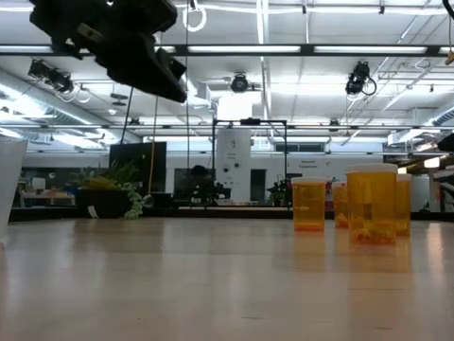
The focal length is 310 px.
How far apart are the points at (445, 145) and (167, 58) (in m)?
0.355
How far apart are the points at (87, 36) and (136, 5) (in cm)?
7.4
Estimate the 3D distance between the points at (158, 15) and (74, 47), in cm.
10.6
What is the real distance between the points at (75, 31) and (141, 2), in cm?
9.2
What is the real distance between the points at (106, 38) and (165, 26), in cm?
9.1
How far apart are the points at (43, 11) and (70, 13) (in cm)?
14.2
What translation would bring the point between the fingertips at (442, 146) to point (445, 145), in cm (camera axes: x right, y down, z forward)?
-0.2, 0.0, -1.1
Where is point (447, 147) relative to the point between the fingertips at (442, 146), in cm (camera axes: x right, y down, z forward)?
0.0, 0.2, -1.2
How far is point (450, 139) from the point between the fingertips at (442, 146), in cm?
1.5
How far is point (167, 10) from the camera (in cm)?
36.8
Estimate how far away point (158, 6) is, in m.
0.354
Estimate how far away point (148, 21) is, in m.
0.366
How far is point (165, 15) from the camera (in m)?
0.372
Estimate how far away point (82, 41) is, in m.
0.309
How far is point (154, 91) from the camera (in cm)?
34.7
